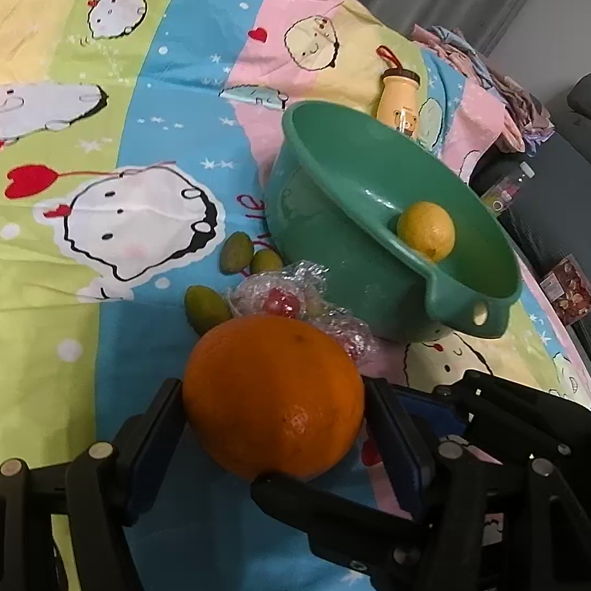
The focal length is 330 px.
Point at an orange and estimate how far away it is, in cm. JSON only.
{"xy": [273, 394], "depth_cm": 8.9}
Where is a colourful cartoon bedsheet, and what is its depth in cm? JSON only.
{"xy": [64, 134], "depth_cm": 20.7}
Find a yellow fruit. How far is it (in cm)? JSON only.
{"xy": [427, 227], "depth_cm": 25.8}
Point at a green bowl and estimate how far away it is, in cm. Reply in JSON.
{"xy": [345, 175], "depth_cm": 29.1}
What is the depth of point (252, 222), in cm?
22.7
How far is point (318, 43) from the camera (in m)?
0.373
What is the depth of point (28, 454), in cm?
9.1
